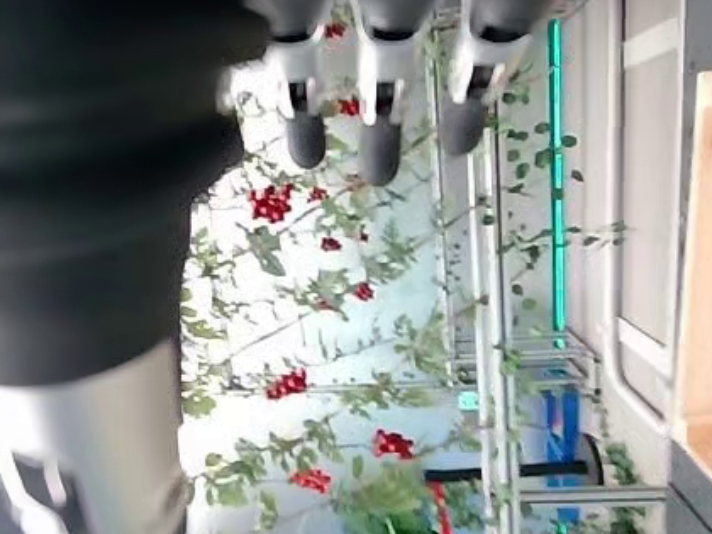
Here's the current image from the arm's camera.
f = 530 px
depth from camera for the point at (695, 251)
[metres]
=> 0.386
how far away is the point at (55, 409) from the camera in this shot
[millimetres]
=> 62
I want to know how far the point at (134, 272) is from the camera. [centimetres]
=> 5.9
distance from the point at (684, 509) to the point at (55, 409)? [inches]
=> 30.5
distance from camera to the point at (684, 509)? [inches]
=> 25.9
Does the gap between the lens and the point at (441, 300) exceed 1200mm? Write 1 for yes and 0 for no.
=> 0
